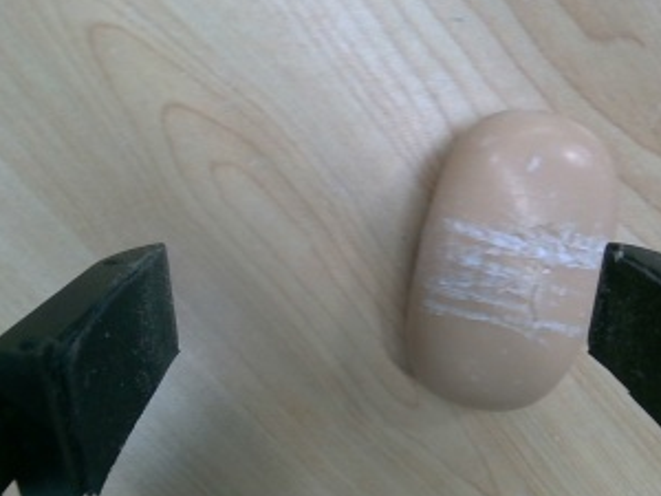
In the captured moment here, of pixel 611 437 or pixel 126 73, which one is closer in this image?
pixel 126 73

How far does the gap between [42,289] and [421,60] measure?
0.445 ft

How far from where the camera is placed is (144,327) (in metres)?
0.081

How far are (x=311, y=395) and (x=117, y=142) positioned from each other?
3.92 inches

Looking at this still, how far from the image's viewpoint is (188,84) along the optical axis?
0.473ft

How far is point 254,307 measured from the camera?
0.506 ft

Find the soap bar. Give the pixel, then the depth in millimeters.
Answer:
[514,256], 129 millimeters

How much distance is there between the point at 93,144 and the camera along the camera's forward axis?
0.146 metres

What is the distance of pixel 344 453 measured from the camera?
16.3 centimetres

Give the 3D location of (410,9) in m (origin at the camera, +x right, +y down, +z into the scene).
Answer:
(0.024, -0.072, 0.144)

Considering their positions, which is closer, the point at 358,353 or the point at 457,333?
the point at 457,333

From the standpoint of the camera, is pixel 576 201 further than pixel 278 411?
No

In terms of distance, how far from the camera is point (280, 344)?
15.6 centimetres

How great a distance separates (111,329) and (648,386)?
85 millimetres

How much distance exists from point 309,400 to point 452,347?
5.3cm

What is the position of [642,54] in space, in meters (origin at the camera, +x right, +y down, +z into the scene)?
(0.101, -0.063, 0.148)

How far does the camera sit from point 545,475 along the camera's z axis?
0.551 feet

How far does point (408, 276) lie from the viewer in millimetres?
155
